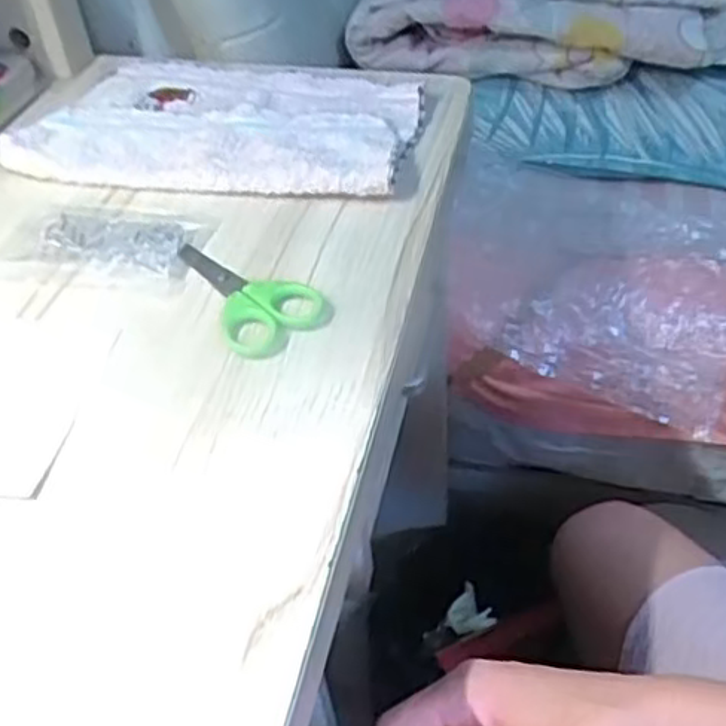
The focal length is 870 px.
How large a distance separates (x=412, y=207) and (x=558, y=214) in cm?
37.2

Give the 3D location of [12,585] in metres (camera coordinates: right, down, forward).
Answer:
(-0.132, 0.084, 0.336)

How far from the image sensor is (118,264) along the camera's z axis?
17.27 inches

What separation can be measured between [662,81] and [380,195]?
480 millimetres

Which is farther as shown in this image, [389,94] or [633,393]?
[633,393]

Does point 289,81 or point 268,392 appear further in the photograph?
point 289,81

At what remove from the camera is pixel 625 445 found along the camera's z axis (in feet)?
2.474

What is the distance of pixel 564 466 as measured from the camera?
805 millimetres

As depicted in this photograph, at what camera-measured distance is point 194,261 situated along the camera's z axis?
450mm

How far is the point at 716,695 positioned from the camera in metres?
0.333

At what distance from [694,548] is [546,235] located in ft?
0.993

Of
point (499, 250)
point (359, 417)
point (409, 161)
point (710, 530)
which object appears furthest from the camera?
point (710, 530)

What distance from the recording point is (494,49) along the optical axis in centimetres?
81.6

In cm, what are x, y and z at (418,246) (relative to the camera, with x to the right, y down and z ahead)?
(2.9, -6.0, 44.7)

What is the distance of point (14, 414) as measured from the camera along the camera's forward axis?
380mm

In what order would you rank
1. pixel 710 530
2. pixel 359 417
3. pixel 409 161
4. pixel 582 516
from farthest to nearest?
pixel 710 530 → pixel 582 516 → pixel 409 161 → pixel 359 417

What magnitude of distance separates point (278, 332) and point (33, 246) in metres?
0.152

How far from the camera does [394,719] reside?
37.3 cm

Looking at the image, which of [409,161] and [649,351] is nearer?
[409,161]

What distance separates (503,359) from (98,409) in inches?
16.63

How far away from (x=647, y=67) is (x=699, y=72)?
0.160 ft

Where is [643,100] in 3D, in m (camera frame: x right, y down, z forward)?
(0.270, -0.252, 0.827)

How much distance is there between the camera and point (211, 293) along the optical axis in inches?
16.92
